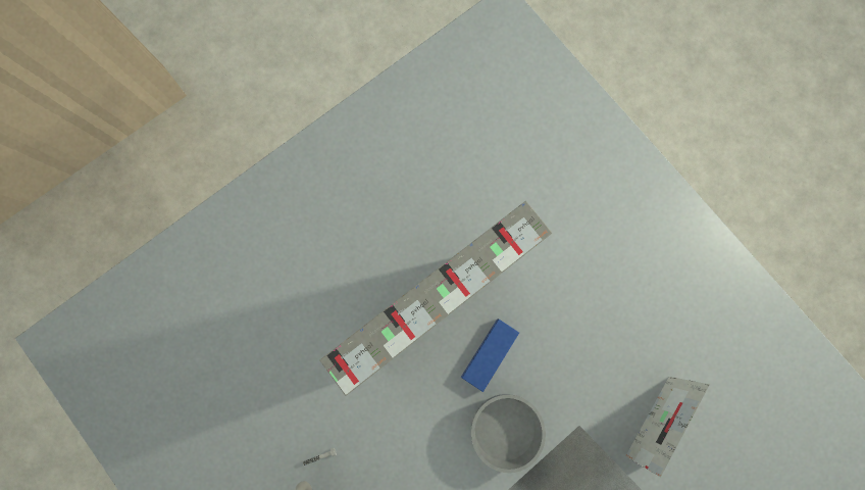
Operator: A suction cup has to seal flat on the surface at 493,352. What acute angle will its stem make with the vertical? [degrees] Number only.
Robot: 0
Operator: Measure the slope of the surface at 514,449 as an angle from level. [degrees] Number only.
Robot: 0
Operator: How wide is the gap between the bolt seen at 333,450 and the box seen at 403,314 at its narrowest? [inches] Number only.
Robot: 3.9
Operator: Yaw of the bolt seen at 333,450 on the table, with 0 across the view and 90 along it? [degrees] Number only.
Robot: 20
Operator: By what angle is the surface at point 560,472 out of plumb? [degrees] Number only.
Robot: 50
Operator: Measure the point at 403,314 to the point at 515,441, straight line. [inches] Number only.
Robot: 12.0
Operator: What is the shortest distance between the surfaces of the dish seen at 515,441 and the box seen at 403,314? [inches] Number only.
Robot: 4.2
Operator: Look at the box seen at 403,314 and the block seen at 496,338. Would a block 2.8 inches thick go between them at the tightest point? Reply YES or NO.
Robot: NO
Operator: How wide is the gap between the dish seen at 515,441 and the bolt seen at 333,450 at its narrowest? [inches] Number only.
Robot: 6.1
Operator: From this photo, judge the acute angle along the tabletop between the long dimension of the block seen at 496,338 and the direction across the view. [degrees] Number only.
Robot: 57
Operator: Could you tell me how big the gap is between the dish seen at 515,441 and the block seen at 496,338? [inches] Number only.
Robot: 0.4
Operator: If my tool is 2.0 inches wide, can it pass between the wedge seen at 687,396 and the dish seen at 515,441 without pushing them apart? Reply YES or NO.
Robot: YES
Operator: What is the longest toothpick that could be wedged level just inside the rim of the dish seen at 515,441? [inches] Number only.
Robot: 3.0
